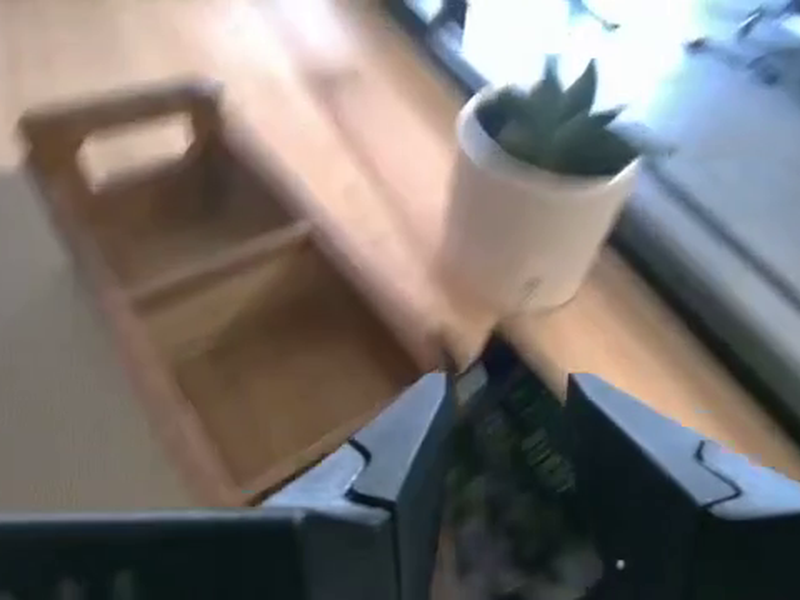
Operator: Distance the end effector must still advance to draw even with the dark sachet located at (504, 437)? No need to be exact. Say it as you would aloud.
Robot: seven centimetres
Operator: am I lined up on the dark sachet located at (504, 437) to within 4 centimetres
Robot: no
